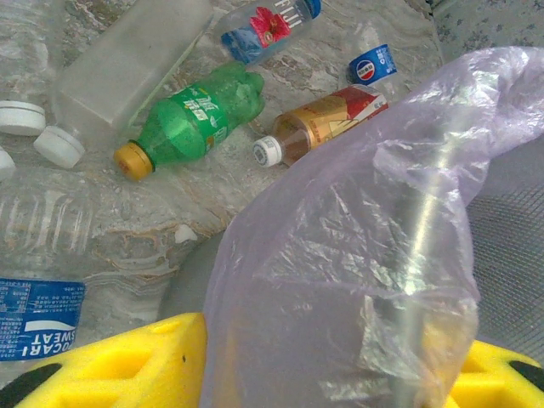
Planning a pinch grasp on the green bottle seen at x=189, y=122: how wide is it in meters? 0.06m
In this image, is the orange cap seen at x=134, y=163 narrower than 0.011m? nope
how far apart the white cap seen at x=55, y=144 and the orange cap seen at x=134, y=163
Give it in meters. 0.06m
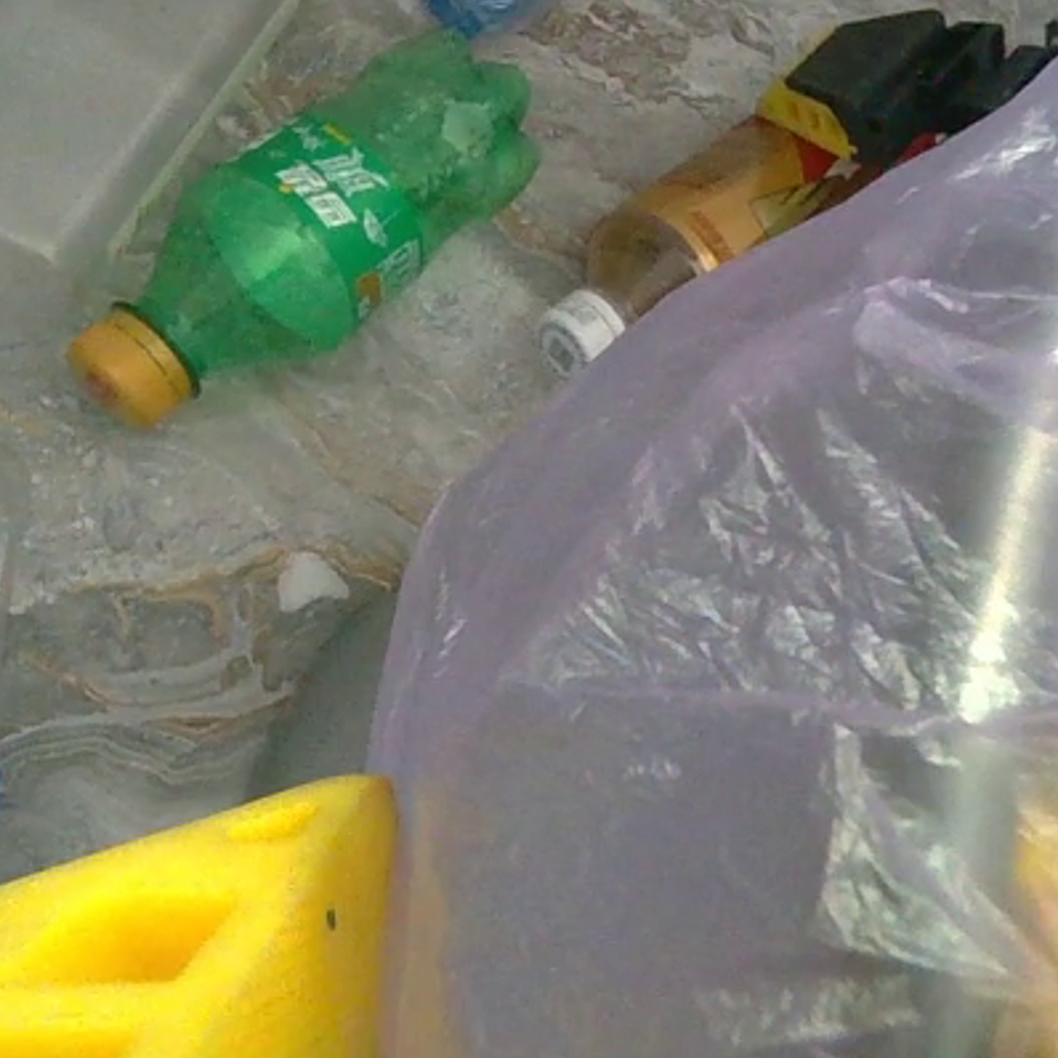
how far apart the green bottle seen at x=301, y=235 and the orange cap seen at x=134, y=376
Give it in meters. 0.06m
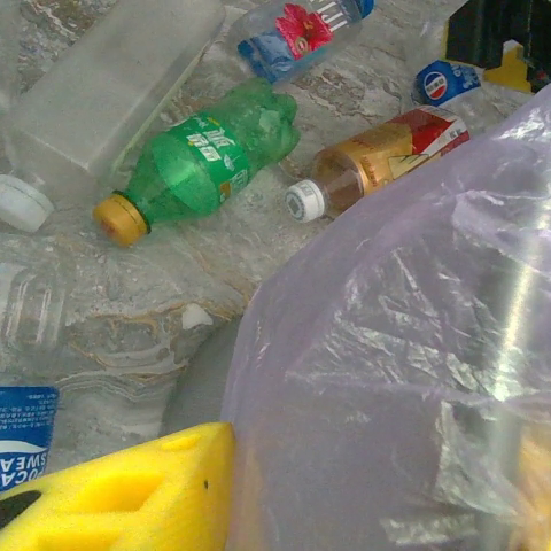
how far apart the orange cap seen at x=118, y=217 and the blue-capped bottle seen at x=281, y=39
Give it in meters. 0.19m
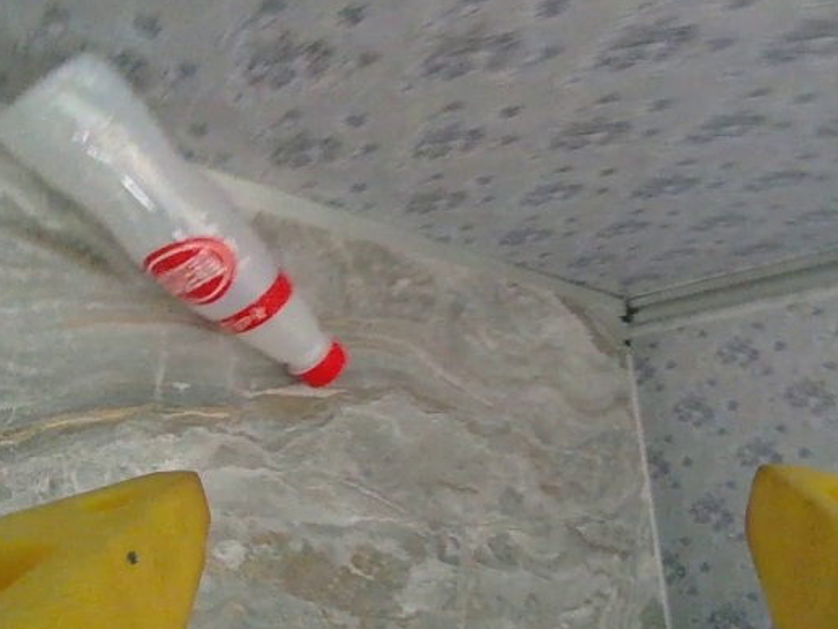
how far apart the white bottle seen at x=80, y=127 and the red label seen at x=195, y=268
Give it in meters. 0.08m
